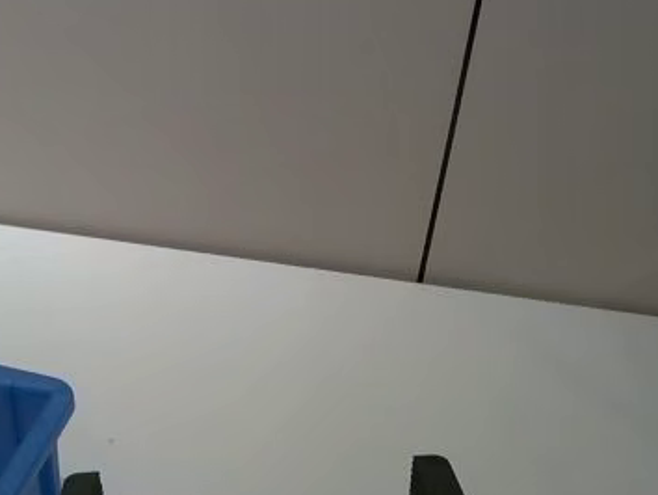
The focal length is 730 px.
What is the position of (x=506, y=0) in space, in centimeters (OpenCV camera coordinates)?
(10.6, -15.0, 47.5)

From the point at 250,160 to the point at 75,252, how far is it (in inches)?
5.84

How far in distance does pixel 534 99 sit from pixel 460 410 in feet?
0.684

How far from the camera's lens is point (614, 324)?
0.547 meters

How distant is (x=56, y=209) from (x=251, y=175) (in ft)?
0.530

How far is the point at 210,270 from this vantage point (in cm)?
54.0

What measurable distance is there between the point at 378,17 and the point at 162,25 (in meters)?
0.143

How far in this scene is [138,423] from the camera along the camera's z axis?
0.395 m

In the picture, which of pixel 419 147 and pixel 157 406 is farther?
pixel 419 147

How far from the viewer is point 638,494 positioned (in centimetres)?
40.5

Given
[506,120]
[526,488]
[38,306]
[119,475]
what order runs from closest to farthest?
[119,475], [526,488], [38,306], [506,120]

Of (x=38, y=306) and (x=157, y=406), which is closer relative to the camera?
(x=157, y=406)

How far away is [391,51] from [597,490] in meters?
0.292

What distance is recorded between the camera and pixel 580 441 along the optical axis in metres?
0.436

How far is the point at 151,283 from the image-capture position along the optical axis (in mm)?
513

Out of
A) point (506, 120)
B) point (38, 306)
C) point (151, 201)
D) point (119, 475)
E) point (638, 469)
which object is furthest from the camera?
point (151, 201)

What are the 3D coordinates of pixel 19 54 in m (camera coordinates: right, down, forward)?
(-0.221, -0.138, 0.509)

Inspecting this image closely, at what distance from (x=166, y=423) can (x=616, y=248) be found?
13.46 inches

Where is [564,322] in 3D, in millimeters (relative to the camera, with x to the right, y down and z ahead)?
(165, 55, 541)

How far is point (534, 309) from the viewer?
55.0 centimetres

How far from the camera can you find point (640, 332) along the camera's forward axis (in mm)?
544

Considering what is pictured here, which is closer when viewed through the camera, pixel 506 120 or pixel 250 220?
pixel 506 120

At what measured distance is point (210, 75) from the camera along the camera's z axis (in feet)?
1.670
